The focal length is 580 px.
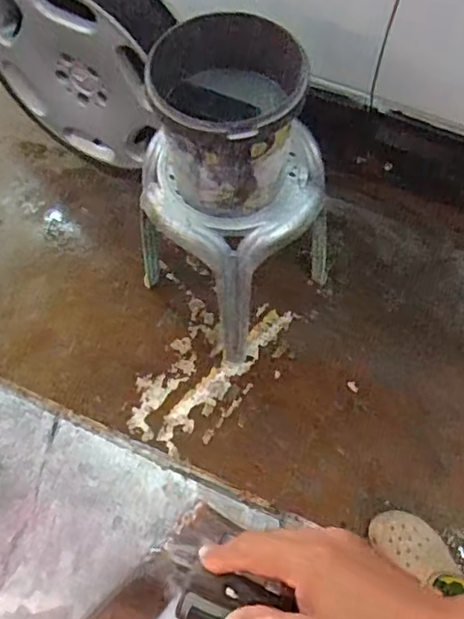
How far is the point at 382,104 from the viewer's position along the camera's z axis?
3.144 ft

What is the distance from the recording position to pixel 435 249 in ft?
4.688

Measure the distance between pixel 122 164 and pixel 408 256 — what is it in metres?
0.759

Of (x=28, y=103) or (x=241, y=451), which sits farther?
(x=28, y=103)

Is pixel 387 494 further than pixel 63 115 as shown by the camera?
No

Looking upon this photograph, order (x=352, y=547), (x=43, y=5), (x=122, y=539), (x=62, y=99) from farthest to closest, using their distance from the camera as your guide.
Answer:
(x=62, y=99), (x=43, y=5), (x=122, y=539), (x=352, y=547)

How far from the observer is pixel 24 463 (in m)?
0.505

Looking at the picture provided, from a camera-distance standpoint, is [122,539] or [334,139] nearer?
[122,539]

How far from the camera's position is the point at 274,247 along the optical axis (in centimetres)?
99.4

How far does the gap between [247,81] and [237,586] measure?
0.719 m

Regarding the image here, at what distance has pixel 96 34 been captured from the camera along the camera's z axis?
1.089m

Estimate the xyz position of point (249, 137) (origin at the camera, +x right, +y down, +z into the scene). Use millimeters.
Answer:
(23, -228, 754)

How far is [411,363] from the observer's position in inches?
51.05

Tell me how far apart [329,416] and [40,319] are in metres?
0.680

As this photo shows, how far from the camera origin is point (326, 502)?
3.908 ft

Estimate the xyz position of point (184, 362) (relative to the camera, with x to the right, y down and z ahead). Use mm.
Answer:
(-106, 117, 1282)

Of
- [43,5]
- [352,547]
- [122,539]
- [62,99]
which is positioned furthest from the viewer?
[62,99]

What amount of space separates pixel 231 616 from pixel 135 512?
149mm

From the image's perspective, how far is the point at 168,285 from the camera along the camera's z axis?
136.0 cm

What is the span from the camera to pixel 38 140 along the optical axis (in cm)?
151.5

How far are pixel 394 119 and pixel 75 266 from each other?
775mm

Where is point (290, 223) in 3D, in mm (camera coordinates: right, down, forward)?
(98, -145, 969)

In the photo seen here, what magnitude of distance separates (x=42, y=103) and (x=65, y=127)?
0.074m
